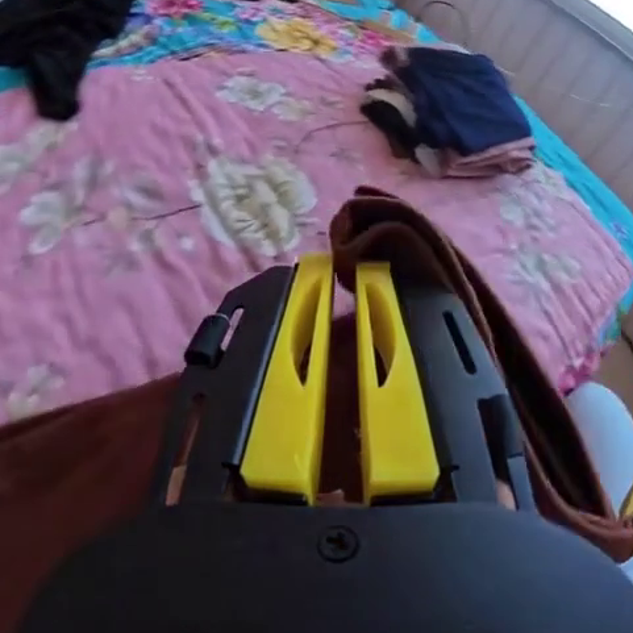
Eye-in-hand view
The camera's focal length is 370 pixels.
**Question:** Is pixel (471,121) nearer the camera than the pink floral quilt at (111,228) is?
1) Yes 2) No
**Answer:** 2

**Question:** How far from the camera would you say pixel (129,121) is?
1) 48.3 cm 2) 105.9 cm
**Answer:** 1

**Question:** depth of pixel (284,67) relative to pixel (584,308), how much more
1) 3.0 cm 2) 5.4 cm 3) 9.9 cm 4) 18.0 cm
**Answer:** 3

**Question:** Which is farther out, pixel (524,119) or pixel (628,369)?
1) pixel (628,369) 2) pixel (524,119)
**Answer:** 1

